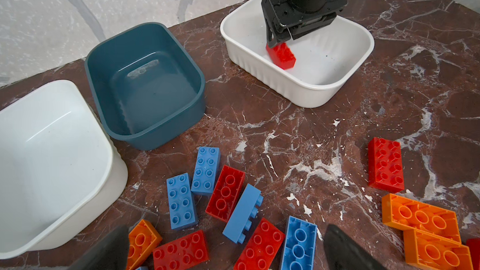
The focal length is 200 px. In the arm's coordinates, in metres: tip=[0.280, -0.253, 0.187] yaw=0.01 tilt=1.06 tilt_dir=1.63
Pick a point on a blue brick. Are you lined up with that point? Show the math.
Blue brick: pixel (239, 224)
Where the gripper would land, going straight down: (238, 255)
Offset right in the image ≈ 0.003 m
Offset up in the image ≈ 0.029 m
Image right, in the arm's axes = (cos(yaw), sin(yaw)) = (cos(0.01), sin(0.01)) = (1.000, 0.010)
Image up, in the arm's axes = (-sin(yaw), cos(yaw)) = (-0.010, 1.000)
Move = offset right × image right + offset up × image up = 0.003 × (1.000, 0.010) + 0.029 × (-0.010, 1.000) = (0.003, 0.029) m
Target = tip + move = (0.280, -0.253) + (0.003, 0.029) = (0.283, -0.224) m
Length of the move = √(0.003² + 0.029²) = 0.029 m
Lined up (within 0.02 m)? 0.029 ≥ 0.02, so no
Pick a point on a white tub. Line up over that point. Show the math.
White tub: pixel (332, 51)
Where the gripper would land, going straight down: (238, 255)
Offset right in the image ≈ 0.196 m
Offset up in the image ≈ 0.309 m
Image right, in the arm's axes = (cos(yaw), sin(yaw)) = (cos(0.01), sin(0.01)) = (1.000, 0.010)
Image up, in the arm's axes = (-sin(yaw), cos(yaw)) = (-0.010, 1.000)
Move = offset right × image right + offset up × image up = 0.196 × (1.000, 0.010) + 0.309 × (-0.010, 1.000) = (0.193, 0.311) m
Target = tip + move = (0.280, -0.253) + (0.193, 0.311) = (0.473, 0.058) m
Length of the move = √(0.193² + 0.311²) = 0.366 m
Lined up already (within 0.02 m)? 0.366 ≥ 0.02, so no
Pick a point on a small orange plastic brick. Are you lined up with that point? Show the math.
Small orange plastic brick: pixel (433, 253)
Where the gripper would land, going straight down: (238, 255)
Offset right in the image ≈ 0.207 m
Offset up in the image ≈ -0.002 m
Image right, in the arm's axes = (cos(yaw), sin(yaw)) = (cos(0.01), sin(0.01)) = (1.000, 0.010)
Image up, in the arm's axes = (-sin(yaw), cos(yaw)) = (-0.010, 1.000)
Move = offset right × image right + offset up × image up = 0.207 × (1.000, 0.010) + (-0.002) × (-0.010, 1.000) = (0.207, 0.000) m
Target = tip + move = (0.280, -0.253) + (0.207, 0.000) = (0.487, -0.253) m
Length of the move = √(0.207² + 0.000²) = 0.207 m
Lined up (within 0.02 m)? 0.207 ≥ 0.02, so no
